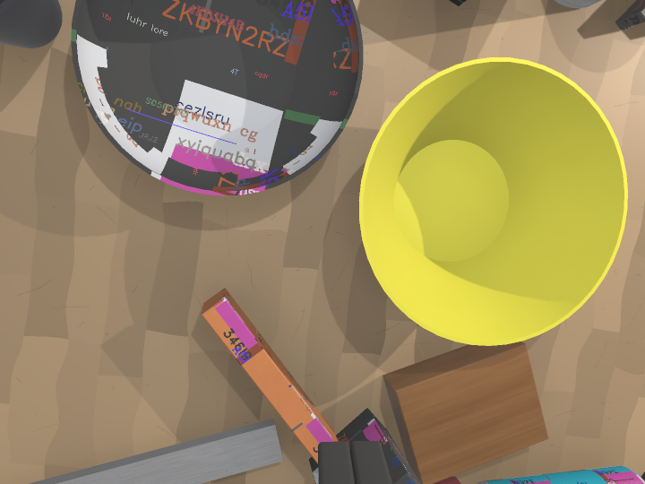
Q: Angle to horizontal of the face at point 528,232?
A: roughly 59°
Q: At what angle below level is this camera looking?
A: roughly 79°
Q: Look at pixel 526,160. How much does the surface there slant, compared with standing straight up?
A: roughly 31°
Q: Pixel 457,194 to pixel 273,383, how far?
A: roughly 18.4cm
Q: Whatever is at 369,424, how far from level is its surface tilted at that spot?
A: roughly 90°
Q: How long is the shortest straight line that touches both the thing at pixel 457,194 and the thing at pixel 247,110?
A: roughly 2.5cm
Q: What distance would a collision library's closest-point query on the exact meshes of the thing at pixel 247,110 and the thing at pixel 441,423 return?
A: roughly 16.0cm
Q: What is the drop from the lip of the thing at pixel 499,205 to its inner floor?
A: roughly 7.0cm
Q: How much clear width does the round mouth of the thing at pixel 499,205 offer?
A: roughly 16.6cm
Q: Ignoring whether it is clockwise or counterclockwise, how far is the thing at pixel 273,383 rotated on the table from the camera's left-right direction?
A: roughly 55°
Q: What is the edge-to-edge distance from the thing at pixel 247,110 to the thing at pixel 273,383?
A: roughly 6.5cm
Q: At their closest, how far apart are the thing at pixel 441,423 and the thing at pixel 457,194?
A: roughly 3.9cm
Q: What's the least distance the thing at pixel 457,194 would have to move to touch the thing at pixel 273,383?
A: roughly 9.0cm
